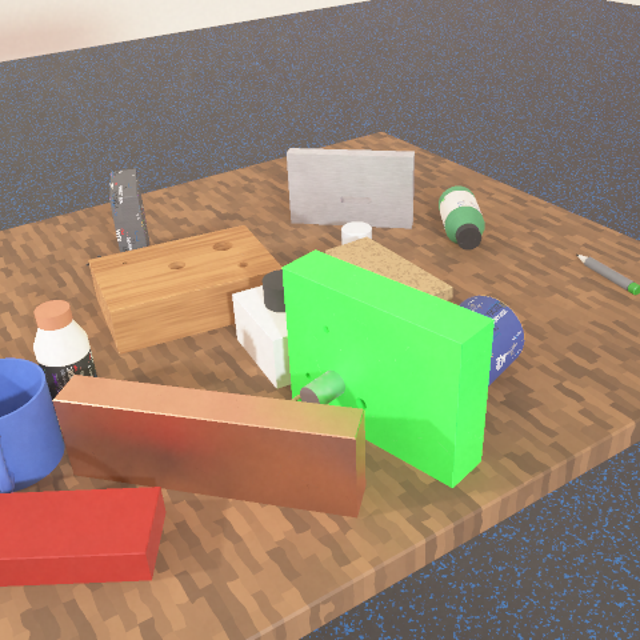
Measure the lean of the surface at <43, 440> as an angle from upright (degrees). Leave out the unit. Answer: 0
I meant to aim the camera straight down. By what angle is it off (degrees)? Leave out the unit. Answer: 58
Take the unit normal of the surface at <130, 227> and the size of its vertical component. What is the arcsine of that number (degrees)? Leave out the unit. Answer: 0
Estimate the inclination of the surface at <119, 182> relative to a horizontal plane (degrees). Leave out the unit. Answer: 0
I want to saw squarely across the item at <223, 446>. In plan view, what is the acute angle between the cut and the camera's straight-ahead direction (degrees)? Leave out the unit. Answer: 14
